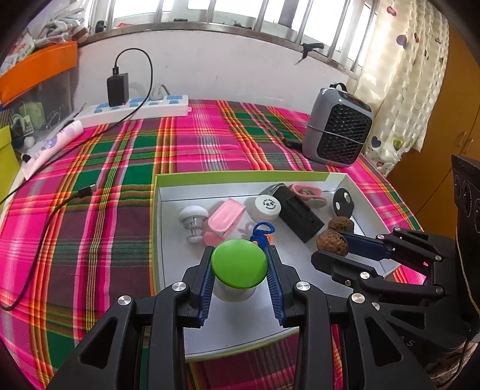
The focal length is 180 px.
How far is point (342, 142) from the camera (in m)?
0.253
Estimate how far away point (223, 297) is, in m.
0.113
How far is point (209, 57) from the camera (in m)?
0.377
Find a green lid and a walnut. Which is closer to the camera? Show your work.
Green lid: pixel (239, 263), depth ≈ 10.0 cm
Walnut: pixel (332, 241), depth ≈ 13.1 cm
Compare the depths: 10.0 < 13.1
Closer: green lid
